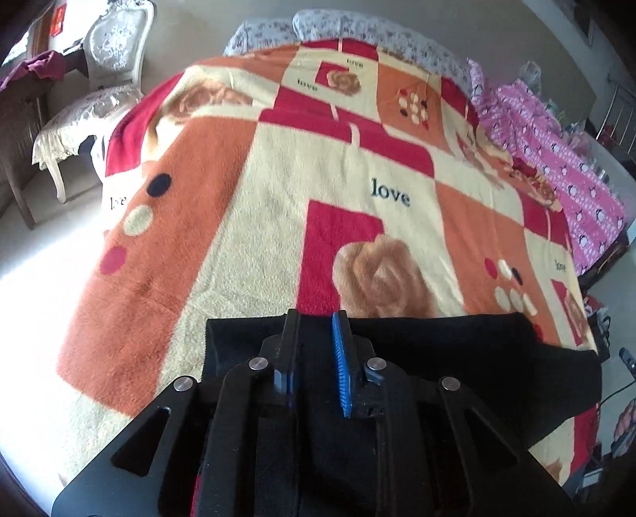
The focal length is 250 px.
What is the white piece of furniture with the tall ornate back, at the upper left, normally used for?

Sitting on

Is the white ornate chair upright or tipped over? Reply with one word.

Upright

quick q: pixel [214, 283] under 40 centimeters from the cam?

Yes

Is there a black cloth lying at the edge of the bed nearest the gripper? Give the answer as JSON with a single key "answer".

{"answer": "yes"}

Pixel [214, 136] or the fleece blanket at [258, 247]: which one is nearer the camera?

fleece blanket at [258, 247]

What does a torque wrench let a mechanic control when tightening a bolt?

How much turning force is applied

